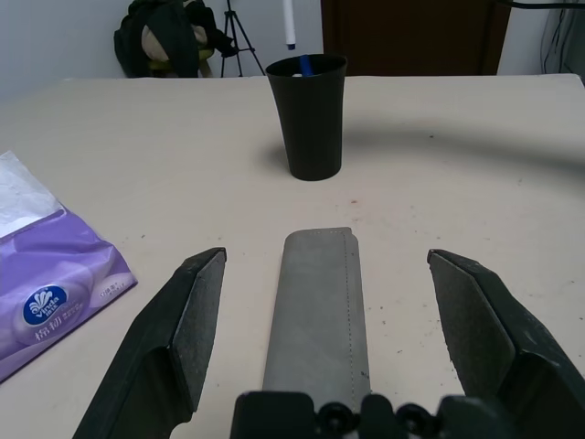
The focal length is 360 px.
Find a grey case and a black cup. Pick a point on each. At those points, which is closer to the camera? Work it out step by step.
Grey case: pixel (317, 347), depth: about 20.1 cm
Black cup: pixel (309, 101), depth: about 33.2 cm
Depths: 20.1 < 33.2
Answer: grey case
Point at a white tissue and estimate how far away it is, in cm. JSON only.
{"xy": [27, 201], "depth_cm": 25.8}
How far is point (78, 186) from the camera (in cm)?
45.6
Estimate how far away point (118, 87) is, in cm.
85.8
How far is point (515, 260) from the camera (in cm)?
26.7
